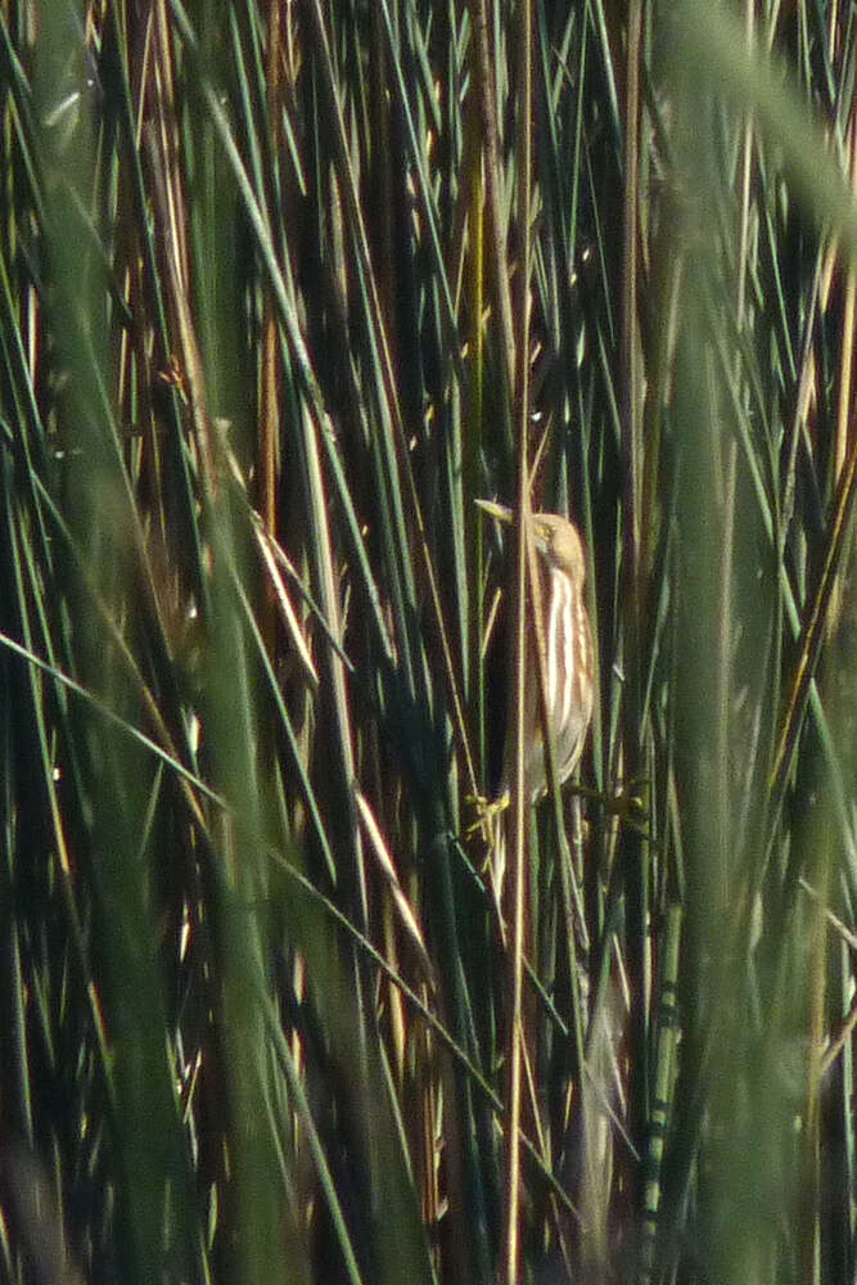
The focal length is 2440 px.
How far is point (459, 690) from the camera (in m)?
1.03
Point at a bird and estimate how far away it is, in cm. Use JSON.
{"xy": [558, 666], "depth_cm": 138.5}
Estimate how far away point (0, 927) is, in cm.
109.9
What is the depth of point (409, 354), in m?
1.14
